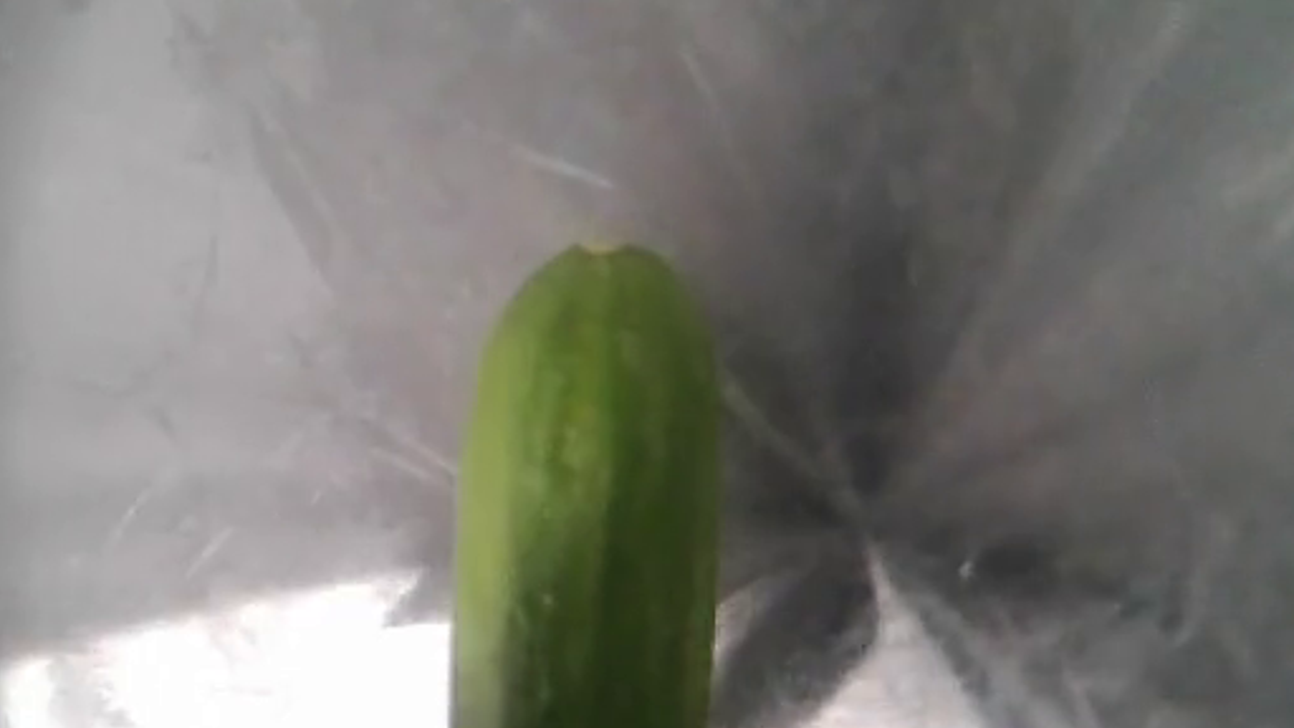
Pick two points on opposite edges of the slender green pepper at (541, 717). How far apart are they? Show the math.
Actual size ≈ 2.3 cm
Edges: (450, 715), (705, 723)
Apparent size = √((705 - 450)² + (723 - 715)²) = 255 px
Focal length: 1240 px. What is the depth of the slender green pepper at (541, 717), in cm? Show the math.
Depth = focal length · actual size / apparent size = 1240 · 2.3 / 255 = 11.2 cm
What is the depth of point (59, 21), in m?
0.138
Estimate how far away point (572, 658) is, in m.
0.104
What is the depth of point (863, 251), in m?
0.127
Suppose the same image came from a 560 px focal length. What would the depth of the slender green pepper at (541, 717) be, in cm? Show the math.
Depth = focal length · actual size / apparent size = 560 · 2.3 / 255 = 5.1 cm
